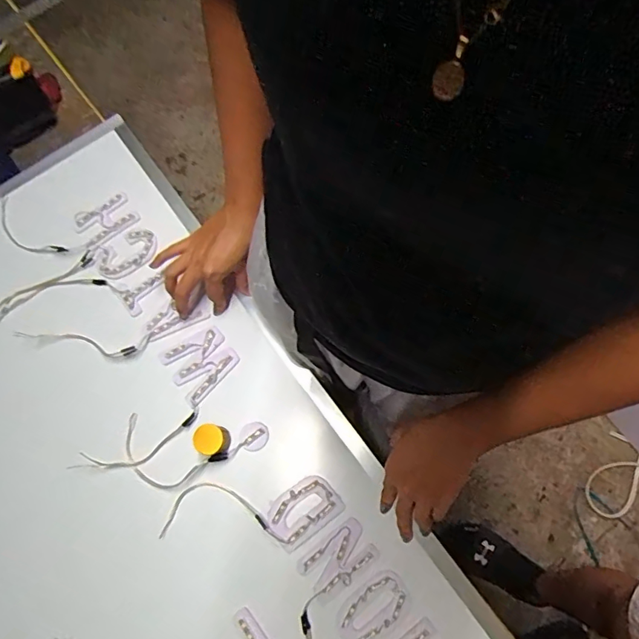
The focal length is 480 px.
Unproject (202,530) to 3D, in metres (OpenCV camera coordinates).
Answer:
(-0.134, 0.242, 0.556)

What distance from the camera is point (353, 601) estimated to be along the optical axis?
0.521 m

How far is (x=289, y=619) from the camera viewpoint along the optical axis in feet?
1.705

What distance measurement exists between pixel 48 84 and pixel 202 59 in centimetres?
116.6

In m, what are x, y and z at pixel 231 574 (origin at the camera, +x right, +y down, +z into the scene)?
(-0.099, 0.286, 0.545)

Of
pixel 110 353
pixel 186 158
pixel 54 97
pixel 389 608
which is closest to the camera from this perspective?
pixel 389 608

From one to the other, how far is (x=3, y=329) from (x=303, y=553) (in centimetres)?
48.7

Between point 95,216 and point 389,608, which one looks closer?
point 389,608

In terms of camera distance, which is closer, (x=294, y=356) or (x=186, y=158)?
(x=294, y=356)

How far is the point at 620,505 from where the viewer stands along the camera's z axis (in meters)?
1.266

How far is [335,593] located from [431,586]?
0.343 ft

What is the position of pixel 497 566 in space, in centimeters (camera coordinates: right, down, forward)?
(43.5, 60.4, 118.7)

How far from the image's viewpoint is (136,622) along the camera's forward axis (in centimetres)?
53.8

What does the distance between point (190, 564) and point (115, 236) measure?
42.4 cm

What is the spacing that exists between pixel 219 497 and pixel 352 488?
6.06 inches

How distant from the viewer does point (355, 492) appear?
21.80 inches

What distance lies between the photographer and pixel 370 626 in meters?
0.514

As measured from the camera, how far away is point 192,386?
59.2 cm

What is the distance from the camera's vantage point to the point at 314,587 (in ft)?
1.726

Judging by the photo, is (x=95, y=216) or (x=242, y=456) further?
(x=95, y=216)

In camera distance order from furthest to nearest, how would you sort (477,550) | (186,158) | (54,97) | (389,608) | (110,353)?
(186,158) > (477,550) > (54,97) > (110,353) > (389,608)

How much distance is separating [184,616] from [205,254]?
40.1cm

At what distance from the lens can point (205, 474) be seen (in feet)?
1.839
